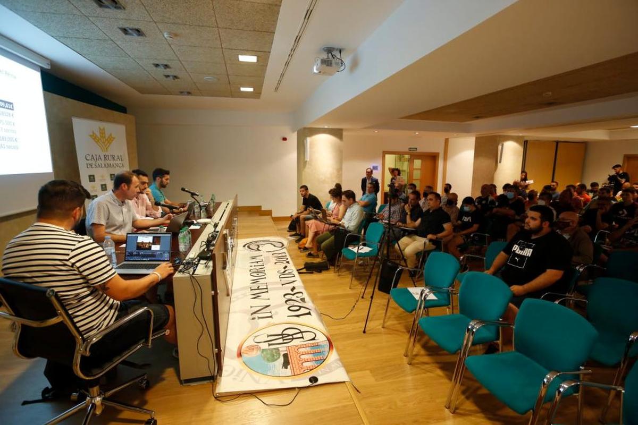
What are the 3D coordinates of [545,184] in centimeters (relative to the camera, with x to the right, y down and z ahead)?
(845, -104, 1102)

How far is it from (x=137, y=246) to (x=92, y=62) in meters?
3.27

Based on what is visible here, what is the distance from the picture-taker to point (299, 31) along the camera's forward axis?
301 centimetres

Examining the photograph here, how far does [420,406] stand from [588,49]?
2.79m

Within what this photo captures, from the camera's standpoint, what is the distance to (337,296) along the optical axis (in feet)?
12.4

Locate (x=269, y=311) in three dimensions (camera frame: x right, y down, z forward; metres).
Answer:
(-0.56, 1.11, 3.29)

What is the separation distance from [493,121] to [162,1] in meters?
8.04

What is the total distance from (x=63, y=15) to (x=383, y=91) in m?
3.17

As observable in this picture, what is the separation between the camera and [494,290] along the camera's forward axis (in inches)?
85.7

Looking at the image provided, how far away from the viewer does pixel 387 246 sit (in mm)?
3725

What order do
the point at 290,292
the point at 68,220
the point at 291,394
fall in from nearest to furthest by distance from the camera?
the point at 68,220 → the point at 291,394 → the point at 290,292

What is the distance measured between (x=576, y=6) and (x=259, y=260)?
458cm

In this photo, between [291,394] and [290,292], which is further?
[290,292]

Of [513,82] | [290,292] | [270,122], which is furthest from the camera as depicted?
[270,122]

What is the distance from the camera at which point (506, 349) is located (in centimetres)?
262

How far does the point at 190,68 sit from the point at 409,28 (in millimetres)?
3231

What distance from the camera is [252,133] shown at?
8.32 meters

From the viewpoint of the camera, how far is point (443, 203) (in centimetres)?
579

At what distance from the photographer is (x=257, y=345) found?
269 cm

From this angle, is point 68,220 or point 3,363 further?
point 3,363

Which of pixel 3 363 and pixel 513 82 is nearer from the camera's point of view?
pixel 3 363

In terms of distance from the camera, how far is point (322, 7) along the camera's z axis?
2531 millimetres

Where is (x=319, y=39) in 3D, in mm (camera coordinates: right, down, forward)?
(9, -1866, 3172)
